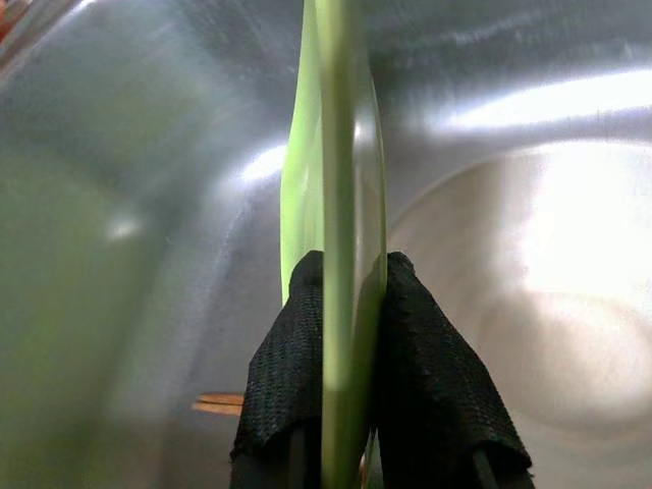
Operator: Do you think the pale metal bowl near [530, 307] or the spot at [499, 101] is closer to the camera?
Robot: the pale metal bowl near [530, 307]
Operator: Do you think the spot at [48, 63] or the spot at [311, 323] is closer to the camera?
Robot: the spot at [311, 323]
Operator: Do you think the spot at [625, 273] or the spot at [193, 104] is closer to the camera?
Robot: the spot at [625, 273]
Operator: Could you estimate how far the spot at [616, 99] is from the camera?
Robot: 221 mm
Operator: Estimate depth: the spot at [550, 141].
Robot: 236 mm
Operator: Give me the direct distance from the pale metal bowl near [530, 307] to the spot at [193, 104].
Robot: 232 mm
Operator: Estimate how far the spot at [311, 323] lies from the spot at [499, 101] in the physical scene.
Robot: 230 mm
